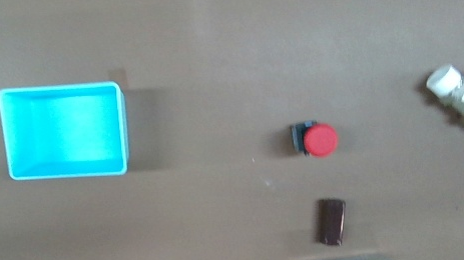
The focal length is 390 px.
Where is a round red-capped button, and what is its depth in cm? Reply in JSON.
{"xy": [321, 136], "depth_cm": 45.2}
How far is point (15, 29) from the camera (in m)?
0.504
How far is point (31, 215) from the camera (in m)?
0.558
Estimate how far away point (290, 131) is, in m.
0.526
